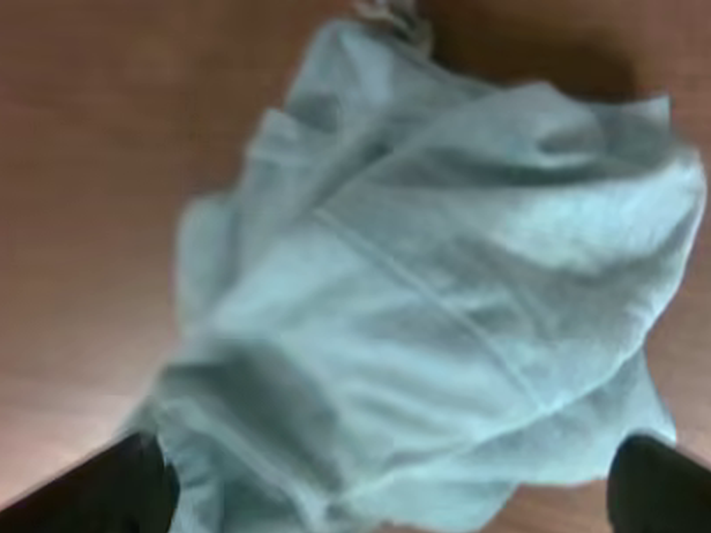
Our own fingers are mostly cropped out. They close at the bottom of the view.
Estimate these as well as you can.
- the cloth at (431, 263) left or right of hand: Right.
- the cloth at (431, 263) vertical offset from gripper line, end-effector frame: Up 2.2 cm.
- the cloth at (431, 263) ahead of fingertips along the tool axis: 6.9 cm.
